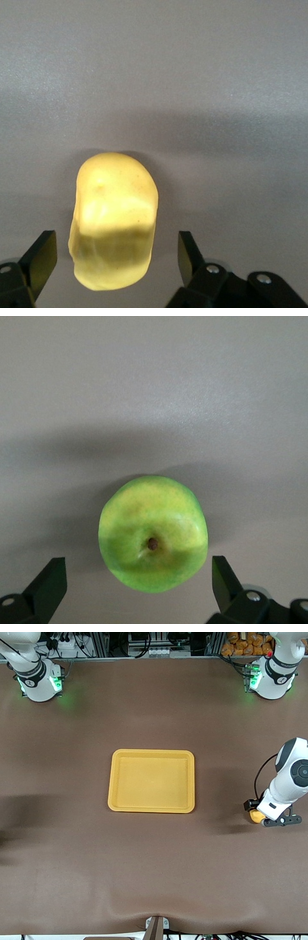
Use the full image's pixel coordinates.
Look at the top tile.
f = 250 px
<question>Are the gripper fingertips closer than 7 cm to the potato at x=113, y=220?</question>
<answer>Yes</answer>
